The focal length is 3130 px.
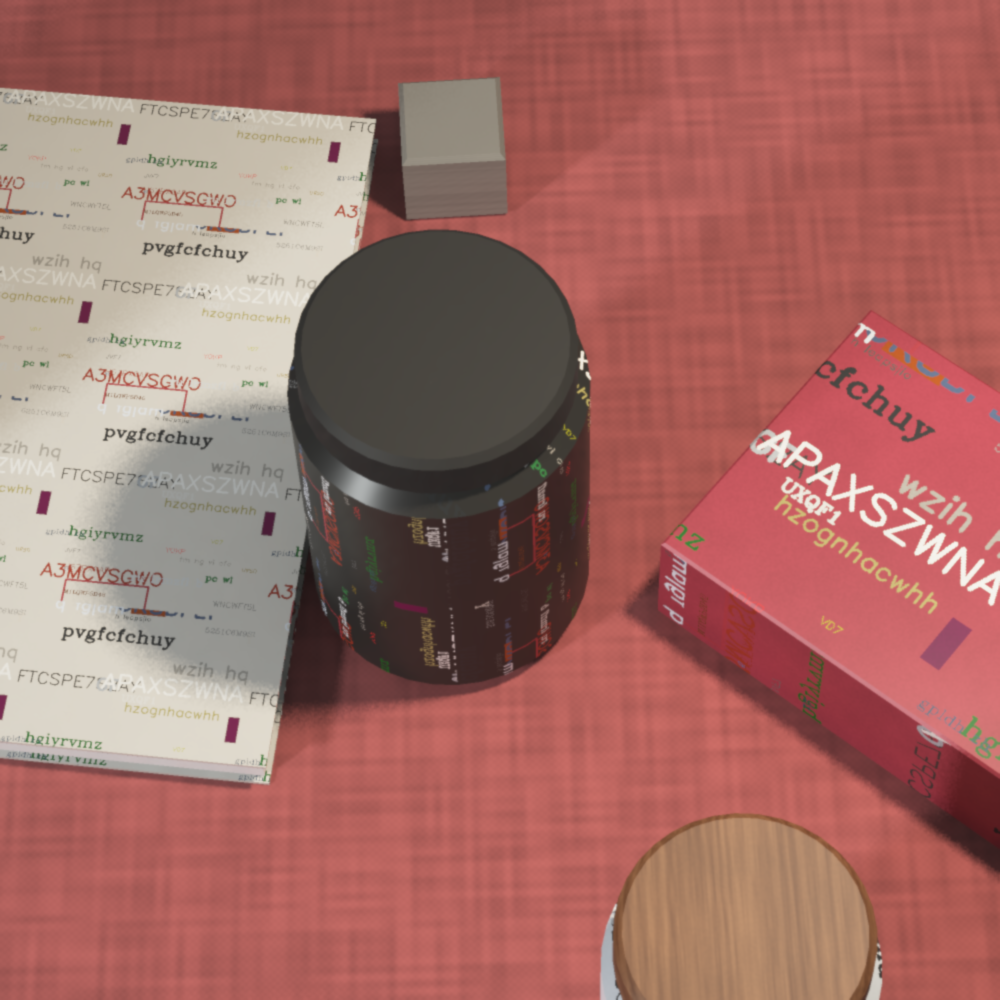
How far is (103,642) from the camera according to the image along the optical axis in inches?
32.86

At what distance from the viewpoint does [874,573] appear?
80.9 centimetres

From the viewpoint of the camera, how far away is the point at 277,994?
79.7 centimetres

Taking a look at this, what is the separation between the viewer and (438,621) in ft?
2.625

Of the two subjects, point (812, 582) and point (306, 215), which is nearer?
point (812, 582)

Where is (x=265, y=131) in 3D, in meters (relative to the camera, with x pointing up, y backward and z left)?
(0.108, -0.916, 0.069)

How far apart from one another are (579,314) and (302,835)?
177mm

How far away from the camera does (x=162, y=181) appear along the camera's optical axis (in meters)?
0.908

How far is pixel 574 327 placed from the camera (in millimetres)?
757

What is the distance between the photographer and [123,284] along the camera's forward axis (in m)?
0.891

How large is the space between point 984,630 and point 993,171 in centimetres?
17.6

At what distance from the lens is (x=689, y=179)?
0.918m

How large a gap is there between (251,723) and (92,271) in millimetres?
152

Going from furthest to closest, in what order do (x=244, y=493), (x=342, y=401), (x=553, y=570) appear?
(x=244, y=493)
(x=553, y=570)
(x=342, y=401)

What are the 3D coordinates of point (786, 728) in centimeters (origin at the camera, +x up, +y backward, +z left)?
(-6.1, -83.0, -7.6)

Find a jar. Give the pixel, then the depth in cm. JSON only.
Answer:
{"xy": [443, 455], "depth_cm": 73.8}

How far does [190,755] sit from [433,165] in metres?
0.187

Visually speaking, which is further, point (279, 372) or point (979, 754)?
point (279, 372)
